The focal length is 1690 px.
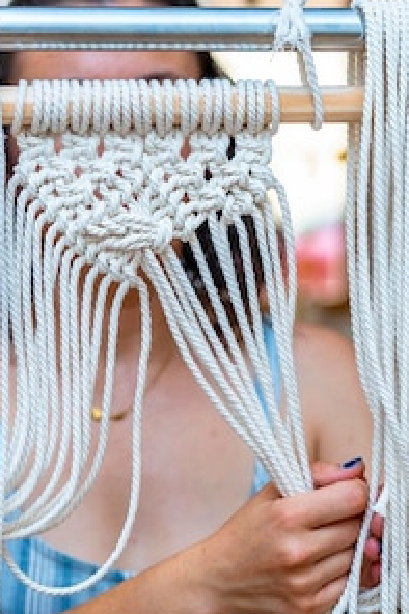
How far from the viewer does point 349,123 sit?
2.96ft

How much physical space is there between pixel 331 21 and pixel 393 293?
0.15m

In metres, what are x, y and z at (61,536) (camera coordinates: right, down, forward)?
(-0.10, 0.15, 1.14)

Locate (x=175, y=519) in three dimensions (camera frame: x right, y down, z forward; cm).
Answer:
(-2, 15, 116)

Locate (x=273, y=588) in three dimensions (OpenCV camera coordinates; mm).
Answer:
(37, 152, 913)

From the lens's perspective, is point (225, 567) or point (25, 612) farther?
point (25, 612)

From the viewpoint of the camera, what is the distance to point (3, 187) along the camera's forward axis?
88 centimetres

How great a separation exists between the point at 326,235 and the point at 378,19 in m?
4.52

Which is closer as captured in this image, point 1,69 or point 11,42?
point 11,42

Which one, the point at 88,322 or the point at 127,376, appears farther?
the point at 127,376

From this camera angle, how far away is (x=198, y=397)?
3.96 feet

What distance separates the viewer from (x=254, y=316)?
915mm

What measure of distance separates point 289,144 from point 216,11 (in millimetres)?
4142

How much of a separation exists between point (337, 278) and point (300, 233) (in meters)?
0.25

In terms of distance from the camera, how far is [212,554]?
3.04ft

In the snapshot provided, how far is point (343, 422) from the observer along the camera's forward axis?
1.17 metres

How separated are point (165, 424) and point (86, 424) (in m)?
0.29

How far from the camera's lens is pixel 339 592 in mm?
920

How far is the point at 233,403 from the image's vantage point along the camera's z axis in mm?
919

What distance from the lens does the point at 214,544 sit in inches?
36.6

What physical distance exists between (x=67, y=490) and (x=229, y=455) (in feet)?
1.00
